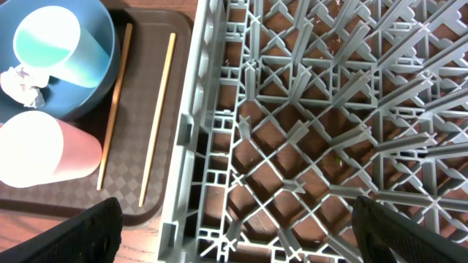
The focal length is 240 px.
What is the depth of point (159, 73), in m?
0.329
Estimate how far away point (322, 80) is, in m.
0.301
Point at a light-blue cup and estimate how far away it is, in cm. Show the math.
Location: (55, 47)
Edges: (50, 75), (76, 16)
Apparent size = sqrt((76 - 50)^2 + (75 - 16)^2) = 64 px
Physical size ≈ 7.0 cm
Distance from the camera = focal length * physical size / apparent size = 240 * 7.0 / 64 = 26.2 cm
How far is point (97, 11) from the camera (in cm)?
31.5
